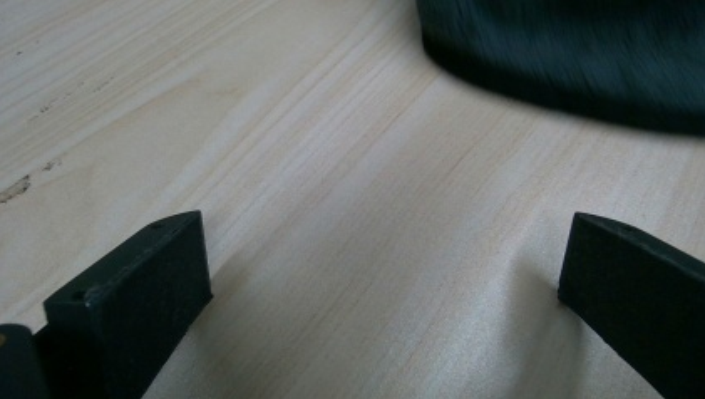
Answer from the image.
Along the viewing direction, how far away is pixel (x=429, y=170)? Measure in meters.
It's roughly 0.115 m from the lens.
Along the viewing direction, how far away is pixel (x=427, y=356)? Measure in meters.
It's roughly 0.090 m from the lens.
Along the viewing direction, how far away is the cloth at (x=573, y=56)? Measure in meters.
It's roughly 0.128 m from the lens.
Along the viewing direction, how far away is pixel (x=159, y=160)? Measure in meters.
It's roughly 0.116 m from the lens.
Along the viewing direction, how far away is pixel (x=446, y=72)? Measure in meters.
It's roughly 0.134 m from the lens.
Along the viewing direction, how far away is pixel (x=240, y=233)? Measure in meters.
It's roughly 0.105 m from the lens.
